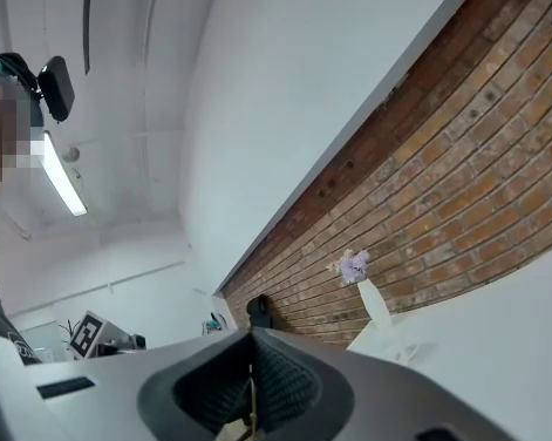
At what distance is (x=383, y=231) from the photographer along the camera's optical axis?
0.670 metres

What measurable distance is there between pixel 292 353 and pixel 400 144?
2.442ft

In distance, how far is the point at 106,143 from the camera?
4.656 feet

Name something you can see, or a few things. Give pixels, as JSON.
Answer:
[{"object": "handle", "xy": [253, 404]}]

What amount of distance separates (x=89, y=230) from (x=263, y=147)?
3.466 metres

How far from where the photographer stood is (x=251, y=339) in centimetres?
9.2

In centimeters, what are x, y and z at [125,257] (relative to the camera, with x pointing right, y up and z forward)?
(-246.7, -55.7, 225.7)

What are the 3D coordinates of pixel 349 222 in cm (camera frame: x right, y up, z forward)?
(33.3, -0.4, 78.5)

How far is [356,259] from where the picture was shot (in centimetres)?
61.4

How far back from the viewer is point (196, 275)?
8.609ft

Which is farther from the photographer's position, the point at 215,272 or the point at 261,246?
the point at 215,272

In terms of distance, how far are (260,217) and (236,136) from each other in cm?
55.7

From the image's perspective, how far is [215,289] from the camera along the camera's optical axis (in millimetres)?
2232

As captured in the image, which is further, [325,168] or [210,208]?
[210,208]

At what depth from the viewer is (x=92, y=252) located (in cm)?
199.2

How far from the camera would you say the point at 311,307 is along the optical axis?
105.8cm

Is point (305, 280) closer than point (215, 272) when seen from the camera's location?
Yes

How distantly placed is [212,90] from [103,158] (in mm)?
1608
